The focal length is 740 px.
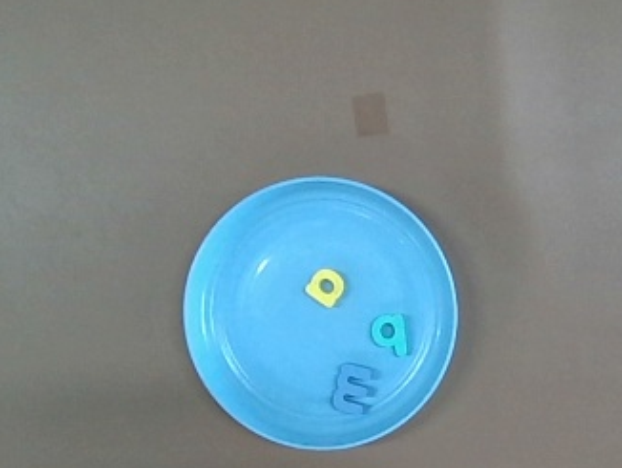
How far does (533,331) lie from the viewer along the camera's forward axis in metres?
0.536

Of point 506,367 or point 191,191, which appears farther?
point 191,191

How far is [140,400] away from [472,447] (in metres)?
0.257

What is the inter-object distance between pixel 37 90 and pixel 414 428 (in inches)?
14.86

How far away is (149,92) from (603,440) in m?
0.429

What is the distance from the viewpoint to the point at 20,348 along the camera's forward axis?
0.598 metres

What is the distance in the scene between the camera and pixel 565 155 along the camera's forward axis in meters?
0.534

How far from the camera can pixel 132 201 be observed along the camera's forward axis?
23.05 inches

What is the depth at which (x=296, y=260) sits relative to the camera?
1.833ft

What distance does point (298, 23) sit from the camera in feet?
1.862

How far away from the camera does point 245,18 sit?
57.4 cm

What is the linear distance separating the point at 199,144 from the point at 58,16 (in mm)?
138

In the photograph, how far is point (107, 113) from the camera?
0.589 meters

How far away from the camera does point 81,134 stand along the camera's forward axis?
0.593 metres

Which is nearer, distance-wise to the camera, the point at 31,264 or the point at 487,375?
the point at 487,375

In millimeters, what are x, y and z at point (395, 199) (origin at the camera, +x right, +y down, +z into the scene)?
(64, -25, 554)

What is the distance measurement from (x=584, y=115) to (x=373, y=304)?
210 millimetres

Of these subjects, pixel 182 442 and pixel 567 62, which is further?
pixel 182 442

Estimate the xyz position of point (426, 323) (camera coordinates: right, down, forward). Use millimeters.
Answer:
(85, 66, 539)

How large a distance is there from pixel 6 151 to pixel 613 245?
45.8 cm

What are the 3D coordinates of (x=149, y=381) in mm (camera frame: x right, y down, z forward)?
(-122, 113, 581)
